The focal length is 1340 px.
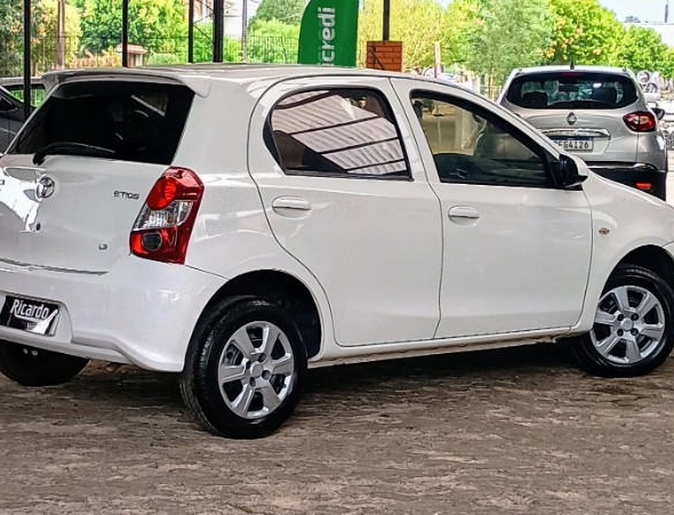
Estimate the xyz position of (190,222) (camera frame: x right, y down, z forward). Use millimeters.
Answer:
(-607, -146, 5536)

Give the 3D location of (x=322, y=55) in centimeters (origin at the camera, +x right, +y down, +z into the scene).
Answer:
(-20, -278, 1843)

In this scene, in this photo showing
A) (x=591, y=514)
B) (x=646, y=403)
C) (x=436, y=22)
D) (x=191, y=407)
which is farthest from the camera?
(x=436, y=22)

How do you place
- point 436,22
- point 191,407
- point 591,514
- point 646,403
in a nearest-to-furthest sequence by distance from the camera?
point 591,514
point 191,407
point 646,403
point 436,22

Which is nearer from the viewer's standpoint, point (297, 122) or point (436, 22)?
point (297, 122)

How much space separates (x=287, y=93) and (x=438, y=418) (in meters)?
1.69

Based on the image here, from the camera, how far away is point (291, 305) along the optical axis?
6.16 m

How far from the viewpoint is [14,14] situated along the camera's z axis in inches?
1981

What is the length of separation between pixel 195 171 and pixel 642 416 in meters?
2.50

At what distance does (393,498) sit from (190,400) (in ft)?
3.66

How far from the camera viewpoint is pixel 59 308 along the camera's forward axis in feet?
18.9

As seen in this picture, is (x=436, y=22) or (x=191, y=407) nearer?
(x=191, y=407)

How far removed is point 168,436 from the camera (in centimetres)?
588

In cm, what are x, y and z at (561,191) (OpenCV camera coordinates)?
(117, -35, 702)

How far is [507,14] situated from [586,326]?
74.8 metres

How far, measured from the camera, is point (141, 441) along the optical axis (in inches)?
229

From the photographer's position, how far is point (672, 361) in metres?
7.95

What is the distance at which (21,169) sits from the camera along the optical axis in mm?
6103

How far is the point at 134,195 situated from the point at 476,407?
6.86 ft

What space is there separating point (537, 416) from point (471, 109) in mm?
1604

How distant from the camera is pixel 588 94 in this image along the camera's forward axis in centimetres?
1418

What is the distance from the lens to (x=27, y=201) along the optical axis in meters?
6.01

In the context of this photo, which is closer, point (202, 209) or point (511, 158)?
point (202, 209)
